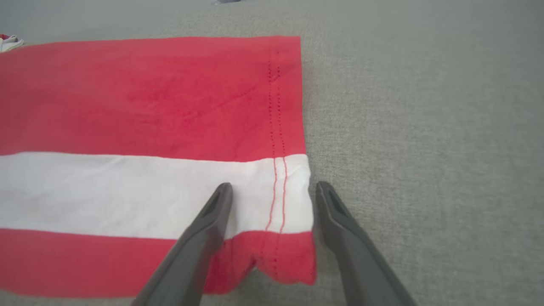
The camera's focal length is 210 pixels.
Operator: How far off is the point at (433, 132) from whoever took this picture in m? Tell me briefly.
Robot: That's 0.10m.
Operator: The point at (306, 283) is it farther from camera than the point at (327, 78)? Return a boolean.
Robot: False
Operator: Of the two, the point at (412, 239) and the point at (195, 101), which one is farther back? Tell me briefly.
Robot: Looks like the point at (195, 101).
